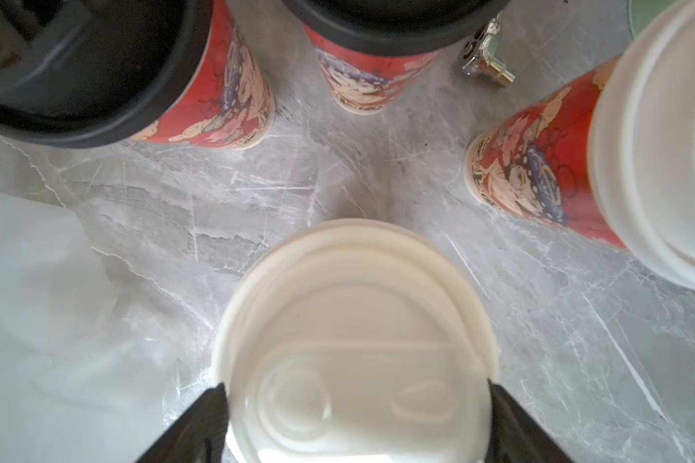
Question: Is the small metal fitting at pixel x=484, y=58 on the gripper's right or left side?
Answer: Right.

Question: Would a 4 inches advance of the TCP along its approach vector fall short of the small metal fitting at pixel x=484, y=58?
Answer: Yes.

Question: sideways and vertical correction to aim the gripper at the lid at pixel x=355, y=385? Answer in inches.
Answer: Right by 0.1 inches, up by 0.5 inches.

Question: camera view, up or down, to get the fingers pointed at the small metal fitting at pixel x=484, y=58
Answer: Up.

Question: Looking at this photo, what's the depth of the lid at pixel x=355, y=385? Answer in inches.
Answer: Roughly 3.4 inches.

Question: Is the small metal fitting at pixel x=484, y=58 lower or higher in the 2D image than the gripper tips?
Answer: Higher.

